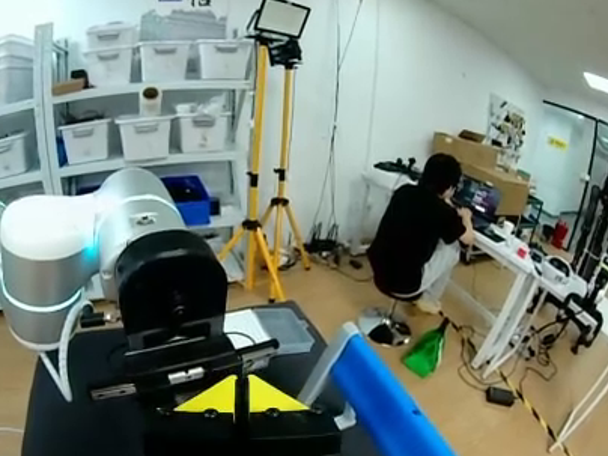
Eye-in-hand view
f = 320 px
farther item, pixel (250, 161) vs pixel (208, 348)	pixel (250, 161)
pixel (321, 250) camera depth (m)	2.82
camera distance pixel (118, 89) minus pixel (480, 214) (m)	-0.56
